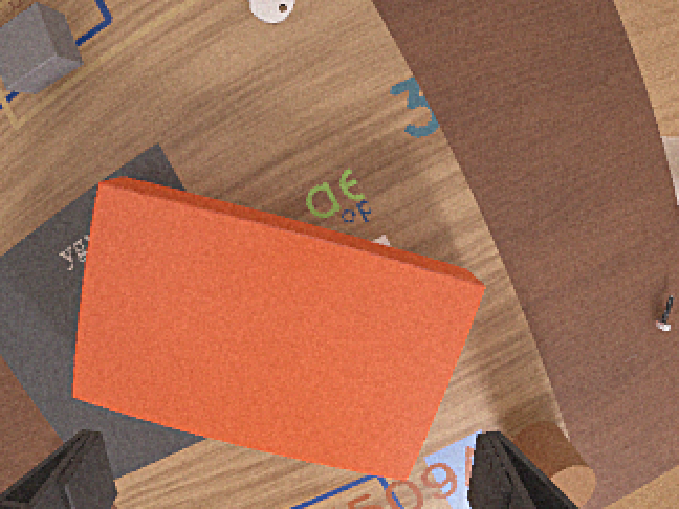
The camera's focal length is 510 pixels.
1. Does the point at x=564, y=30 appear deeper in the image than the block at x=34, y=49?
A) No
B) Yes
B
2. between the box at x=267, y=329 and the point at x=510, y=380 which is further from camera
A) the point at x=510, y=380
B) the box at x=267, y=329
A
3. At what distance from the camera does the cylinder at x=558, y=459 appear?
A) 324 millimeters
B) 460 millimeters
C) 228 millimeters
D) 161 millimeters
C
4. Would you say the point at x=277, y=181 lies more than 100 millimeters from where the camera is?
A) Yes
B) No
A
5. What depth would a depth sensor at the camera report for the point at x=74, y=233?
A) 447 millimeters
B) 118 millimeters
C) 60 millimeters
D) 229 millimeters
D
6. How far does the camera sit from the point at x=652, y=189?
A) 113 millimeters
B) 506 millimeters
C) 239 millimeters
C
7. Could you check if the point at x=378, y=428 is closer to the camera than 300 millimeters?
A) No
B) Yes
B
